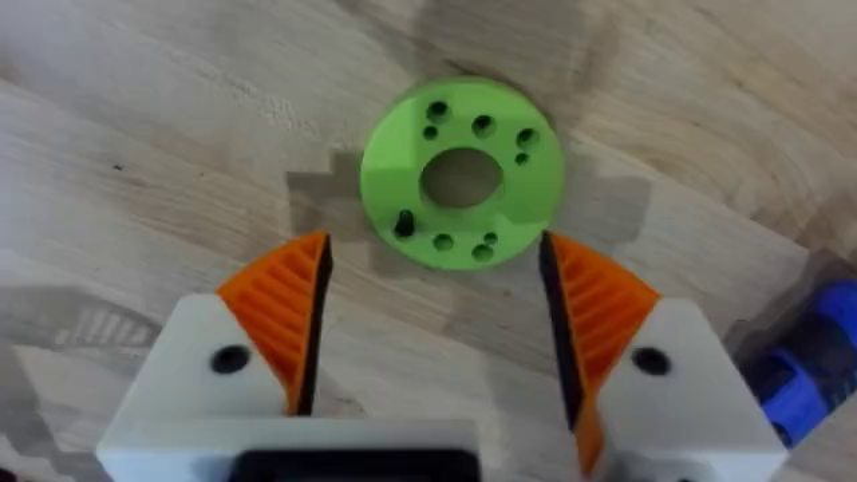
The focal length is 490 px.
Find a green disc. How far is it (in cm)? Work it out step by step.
Pixel: (462, 113)
Opposite edges: (375, 130), (551, 218)
Span in pixels = √((551 - 375)² + (218 - 130)²) = 197 px
Real span ≈ 8.6 cm
Depth = focal length × real span / span in pixels = 490 × 8.6 / 197 = 21.4 cm
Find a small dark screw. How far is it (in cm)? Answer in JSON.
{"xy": [406, 225], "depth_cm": 21.9}
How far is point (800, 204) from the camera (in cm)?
24.1
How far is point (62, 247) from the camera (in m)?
0.248
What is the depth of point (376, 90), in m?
0.211
